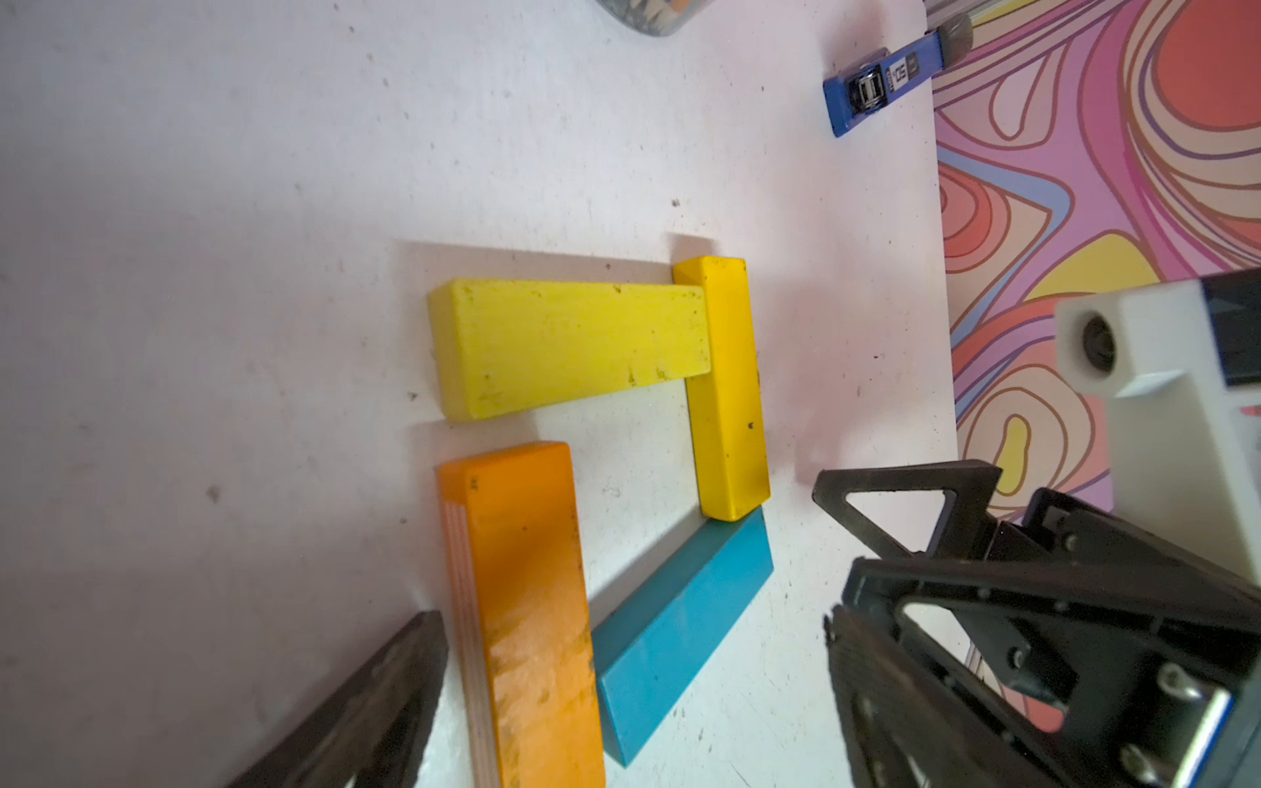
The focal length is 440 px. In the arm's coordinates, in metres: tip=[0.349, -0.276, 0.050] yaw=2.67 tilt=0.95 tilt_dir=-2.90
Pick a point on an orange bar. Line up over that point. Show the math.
Orange bar: pixel (509, 510)
Spot straight below the gripper: (572, 610)
Error right in the image ≈ -0.019 m
Error up in the image ≈ 0.025 m
Image right, in the arm's axes = (cos(yaw), sin(yaw)) = (cos(2.67), sin(2.67)) = (-0.891, 0.454)
Image up, in the arm's axes = (-sin(yaw), cos(yaw)) = (-0.454, -0.891)
Move = error right · image right + error up · image up = -0.019 · (-0.891, 0.454) + 0.025 · (-0.454, -0.891) = (0.006, -0.031) m
New position = tip + move = (0.349, -0.276) + (0.006, -0.031) = (0.355, -0.307) m
Length of the move = √(0.006² + (-0.031)²) = 0.032 m
Lined up before moving (within 0.02 m)? 0.032 ≥ 0.02, so no
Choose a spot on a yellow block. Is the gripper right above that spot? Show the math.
Yellow block: pixel (532, 343)
Spot straight below the gripper: (572, 610)
Error right in the image ≈ -0.015 m
Error up in the image ≈ 0.061 m
Image right, in the arm's axes = (cos(yaw), sin(yaw)) = (cos(2.67), sin(2.67)) = (-0.891, 0.454)
Image up, in the arm's axes = (-sin(yaw), cos(yaw)) = (-0.454, -0.891)
Move = error right · image right + error up · image up = -0.015 · (-0.891, 0.454) + 0.061 · (-0.454, -0.891) = (-0.014, -0.061) m
New position = tip + move = (0.349, -0.276) + (-0.014, -0.061) = (0.335, -0.337) m
Length of the move = √((-0.014)² + (-0.061)²) = 0.063 m
Lined up (within 0.02 m)? 0.063 ≥ 0.02, so no
